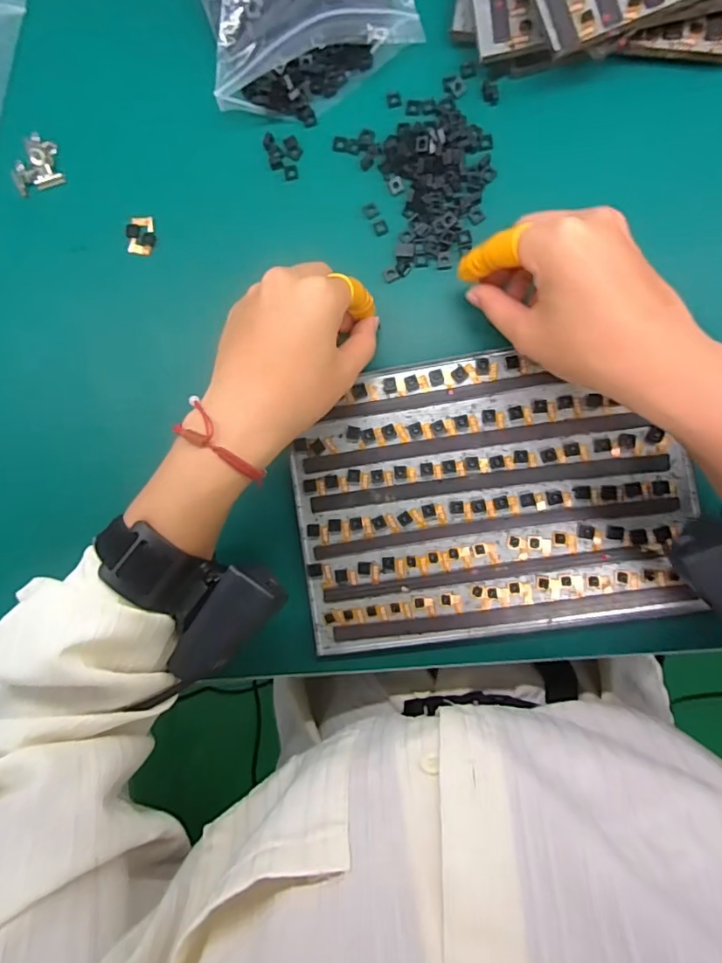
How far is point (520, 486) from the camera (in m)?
0.333
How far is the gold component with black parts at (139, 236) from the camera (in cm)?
36.6
